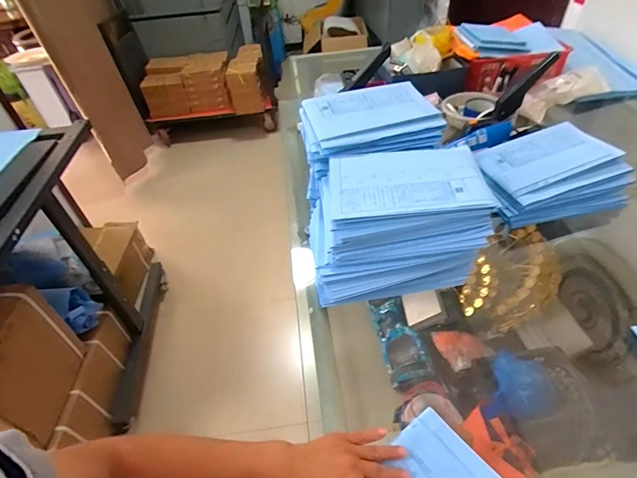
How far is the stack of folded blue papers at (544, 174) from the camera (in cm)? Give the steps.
Edge pixels: (494, 196), (625, 154)
Real size: about 35.0 cm
Apparent size = sqrt((625 - 494)^2 + (196 - 154)^2) = 138 px
Focal length: about 370 px
Distance from the camera = focal length * real size / apparent size = 370 * 35.0 / 138 = 93.8 cm
